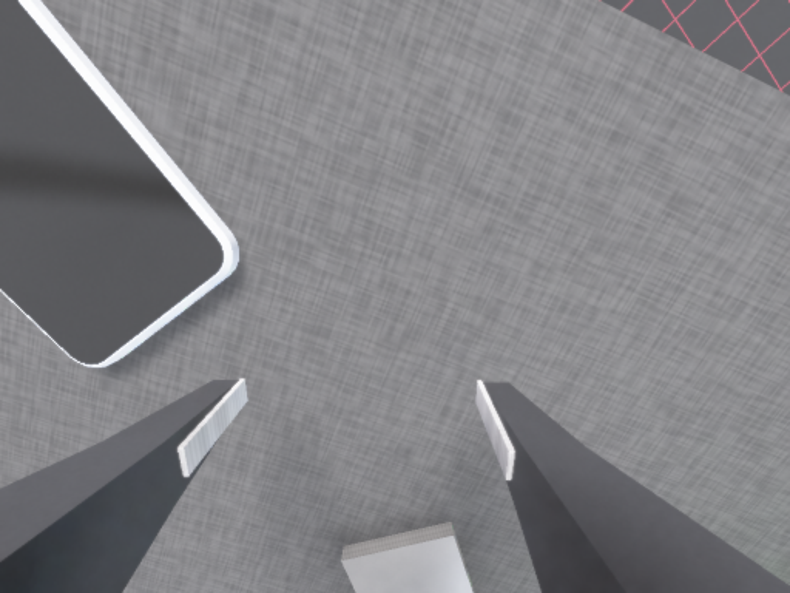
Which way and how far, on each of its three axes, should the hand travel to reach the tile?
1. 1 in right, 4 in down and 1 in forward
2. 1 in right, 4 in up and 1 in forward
1.
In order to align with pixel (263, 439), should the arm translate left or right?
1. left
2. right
1.
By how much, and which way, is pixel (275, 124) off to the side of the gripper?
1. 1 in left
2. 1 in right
1.
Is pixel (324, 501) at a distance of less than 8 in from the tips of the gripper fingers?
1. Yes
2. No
1.
